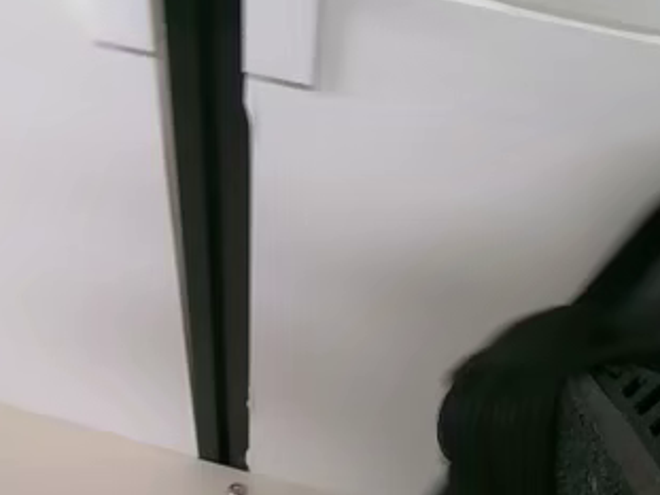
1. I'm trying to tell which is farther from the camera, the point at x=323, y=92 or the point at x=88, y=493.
The point at x=88, y=493
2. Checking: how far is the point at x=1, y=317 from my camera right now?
0.558 metres
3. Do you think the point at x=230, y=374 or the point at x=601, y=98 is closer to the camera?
The point at x=601, y=98
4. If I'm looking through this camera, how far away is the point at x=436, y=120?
0.361 metres
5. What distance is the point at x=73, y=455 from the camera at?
0.616 metres
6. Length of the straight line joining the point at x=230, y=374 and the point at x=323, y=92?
0.233 metres
